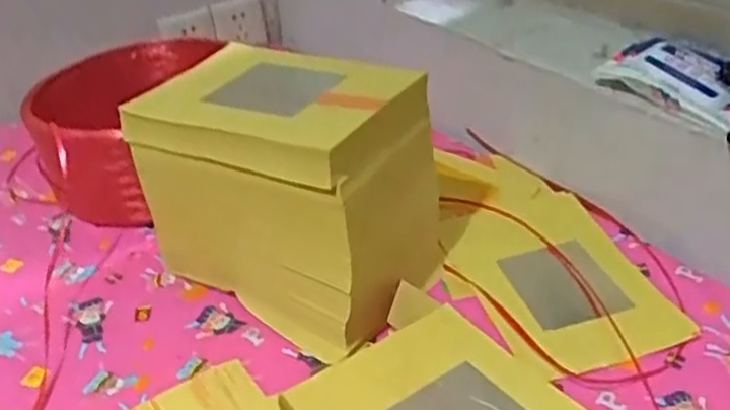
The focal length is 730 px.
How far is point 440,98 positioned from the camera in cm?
105.0

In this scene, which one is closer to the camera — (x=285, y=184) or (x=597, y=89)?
(x=285, y=184)

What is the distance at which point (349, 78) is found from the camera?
28.57 inches

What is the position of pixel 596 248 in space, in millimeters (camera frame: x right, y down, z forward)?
(229, 43, 727)

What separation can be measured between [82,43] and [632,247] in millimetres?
1108

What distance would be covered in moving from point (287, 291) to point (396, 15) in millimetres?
538

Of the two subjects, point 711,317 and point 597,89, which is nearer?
point 711,317

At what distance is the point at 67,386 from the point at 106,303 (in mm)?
102

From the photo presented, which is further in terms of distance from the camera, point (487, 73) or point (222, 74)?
point (487, 73)

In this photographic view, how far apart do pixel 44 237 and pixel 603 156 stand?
0.637 m

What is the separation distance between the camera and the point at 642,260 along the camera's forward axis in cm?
70.5

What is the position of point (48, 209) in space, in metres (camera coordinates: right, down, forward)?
(-0.377, 0.005, 0.873)

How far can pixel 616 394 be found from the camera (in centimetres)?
58.1

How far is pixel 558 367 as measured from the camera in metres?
0.596

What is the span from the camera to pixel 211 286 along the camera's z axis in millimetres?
724

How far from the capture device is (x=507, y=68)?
885 millimetres

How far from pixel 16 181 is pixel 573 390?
0.717 meters

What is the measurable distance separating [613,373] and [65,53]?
1.255m

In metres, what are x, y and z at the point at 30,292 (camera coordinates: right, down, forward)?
(-0.335, 0.088, 0.736)

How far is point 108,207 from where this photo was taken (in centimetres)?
83.3

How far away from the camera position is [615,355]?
1.988 feet

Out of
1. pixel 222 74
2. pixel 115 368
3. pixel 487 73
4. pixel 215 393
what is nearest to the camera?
pixel 215 393

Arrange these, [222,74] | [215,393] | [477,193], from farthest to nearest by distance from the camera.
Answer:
[477,193] → [222,74] → [215,393]
